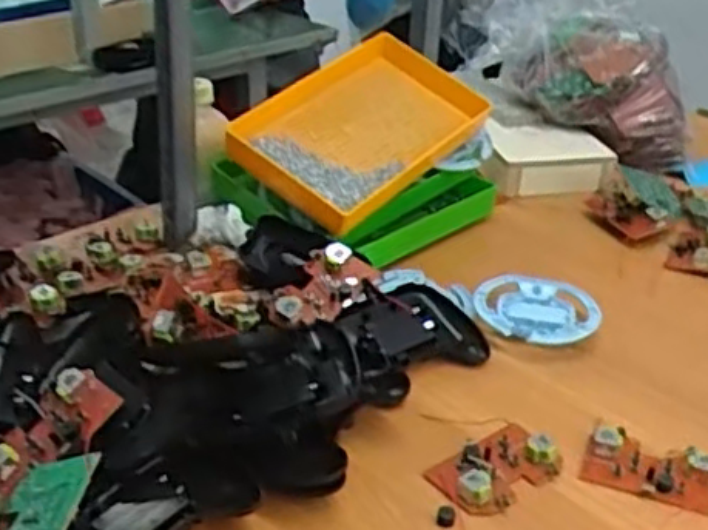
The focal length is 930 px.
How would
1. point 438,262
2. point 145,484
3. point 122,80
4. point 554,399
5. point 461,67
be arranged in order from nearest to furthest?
point 145,484
point 554,399
point 438,262
point 461,67
point 122,80

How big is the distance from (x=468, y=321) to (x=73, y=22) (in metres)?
0.78

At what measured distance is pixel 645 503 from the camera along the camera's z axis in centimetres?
62.5

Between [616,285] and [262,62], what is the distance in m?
0.82

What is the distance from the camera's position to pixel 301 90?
92.0cm

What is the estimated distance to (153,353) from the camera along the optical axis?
62.8cm

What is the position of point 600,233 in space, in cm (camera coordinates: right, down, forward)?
(25.4, -3.3, 96.2)

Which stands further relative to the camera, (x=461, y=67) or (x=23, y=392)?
(x=461, y=67)

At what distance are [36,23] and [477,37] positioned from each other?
588mm

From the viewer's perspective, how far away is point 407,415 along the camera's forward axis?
0.69m

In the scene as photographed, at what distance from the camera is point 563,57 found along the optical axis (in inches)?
43.77

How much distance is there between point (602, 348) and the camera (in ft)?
2.55

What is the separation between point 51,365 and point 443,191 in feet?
1.45

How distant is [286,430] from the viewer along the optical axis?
61.2 cm

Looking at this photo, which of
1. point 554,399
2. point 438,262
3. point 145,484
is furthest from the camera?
point 438,262

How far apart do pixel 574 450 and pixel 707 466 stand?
9.0 centimetres

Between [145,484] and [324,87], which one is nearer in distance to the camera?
[145,484]

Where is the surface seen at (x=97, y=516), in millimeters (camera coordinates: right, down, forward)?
(-155, 153, 566)

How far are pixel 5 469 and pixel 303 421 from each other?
0.19m

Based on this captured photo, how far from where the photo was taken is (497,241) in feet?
3.17

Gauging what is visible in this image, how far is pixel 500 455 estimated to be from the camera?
651mm

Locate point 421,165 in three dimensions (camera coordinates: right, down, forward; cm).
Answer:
(6.6, -9.7, 91.1)

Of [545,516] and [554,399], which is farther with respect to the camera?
[554,399]
